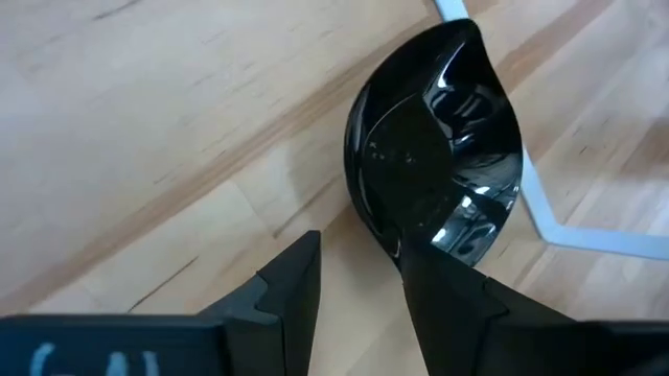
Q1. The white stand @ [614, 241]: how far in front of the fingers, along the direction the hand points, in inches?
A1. 4.0 in

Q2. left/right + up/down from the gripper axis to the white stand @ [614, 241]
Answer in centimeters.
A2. right: 17.4 cm and down: 5.2 cm

